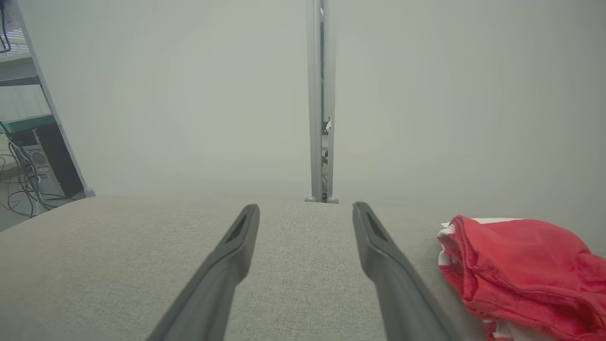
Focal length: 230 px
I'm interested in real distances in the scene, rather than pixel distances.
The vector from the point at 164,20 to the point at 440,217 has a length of 86.0 cm.
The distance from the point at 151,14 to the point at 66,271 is 70.7 cm.
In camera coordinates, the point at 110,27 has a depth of 67.5 cm.
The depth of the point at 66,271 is 31.1 cm.
